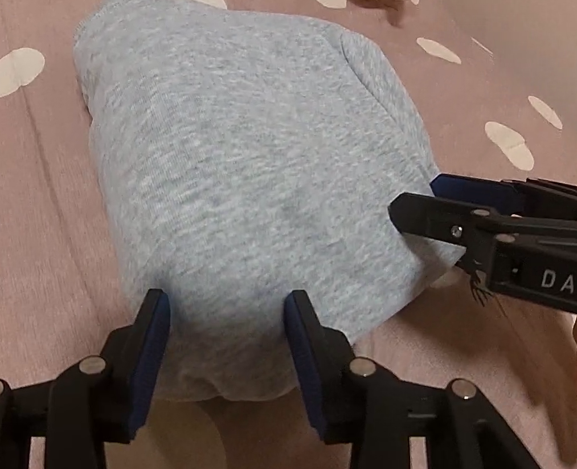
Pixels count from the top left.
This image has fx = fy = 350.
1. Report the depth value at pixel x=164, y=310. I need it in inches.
3.9 in.
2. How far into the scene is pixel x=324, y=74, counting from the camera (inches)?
8.0 in.
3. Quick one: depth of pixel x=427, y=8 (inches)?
18.8 in.
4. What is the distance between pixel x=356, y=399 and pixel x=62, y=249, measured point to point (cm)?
15.2 cm.
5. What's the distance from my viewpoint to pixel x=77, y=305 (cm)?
13.6 cm.
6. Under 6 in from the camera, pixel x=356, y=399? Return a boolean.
True
